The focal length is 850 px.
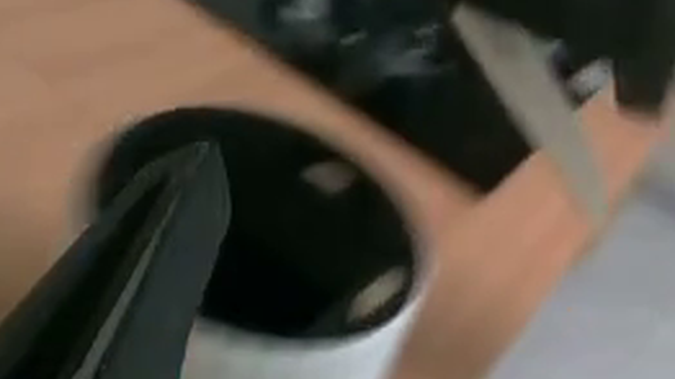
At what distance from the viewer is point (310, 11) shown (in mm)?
894

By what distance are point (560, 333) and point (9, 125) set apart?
1.448 metres

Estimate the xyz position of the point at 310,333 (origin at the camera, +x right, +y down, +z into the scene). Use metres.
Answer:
(-0.009, 0.054, 0.322)

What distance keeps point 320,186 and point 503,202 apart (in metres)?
0.447

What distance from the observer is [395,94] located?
84.2 centimetres

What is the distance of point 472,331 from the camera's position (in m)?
0.663

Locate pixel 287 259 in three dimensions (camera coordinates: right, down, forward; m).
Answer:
(-0.018, 0.028, 0.346)

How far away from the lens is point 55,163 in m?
0.638

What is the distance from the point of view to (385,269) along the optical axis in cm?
35.7

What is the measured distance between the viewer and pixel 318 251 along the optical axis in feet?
1.166

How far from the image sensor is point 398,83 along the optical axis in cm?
85.4

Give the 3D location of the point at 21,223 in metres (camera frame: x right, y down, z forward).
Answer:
(-0.199, 0.022, 0.584)

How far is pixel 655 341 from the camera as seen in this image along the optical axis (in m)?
1.971

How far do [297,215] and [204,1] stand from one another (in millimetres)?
535

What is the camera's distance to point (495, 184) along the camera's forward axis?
81.7cm
